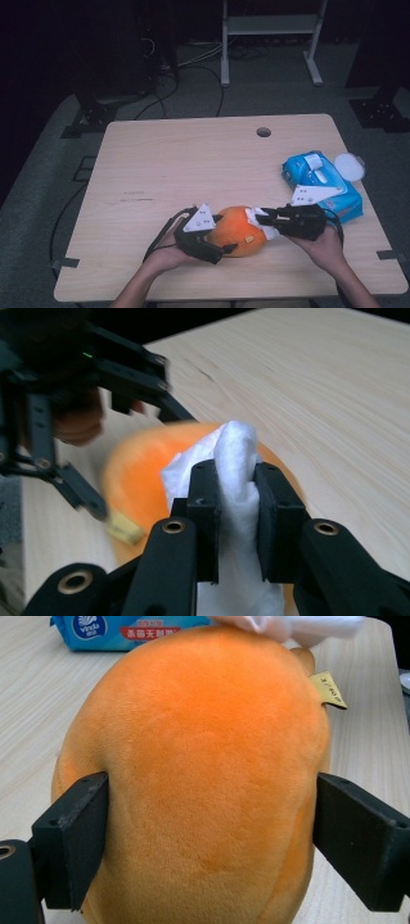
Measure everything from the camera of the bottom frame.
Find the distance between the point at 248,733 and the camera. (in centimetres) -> approximately 7.9 centimetres
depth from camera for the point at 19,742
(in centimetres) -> approximately 20.8 centimetres
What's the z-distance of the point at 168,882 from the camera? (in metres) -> approximately 0.072 metres
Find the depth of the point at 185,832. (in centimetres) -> approximately 7.4 centimetres
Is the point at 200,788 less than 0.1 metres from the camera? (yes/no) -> yes
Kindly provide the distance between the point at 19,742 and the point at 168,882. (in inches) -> approximately 7.8 inches
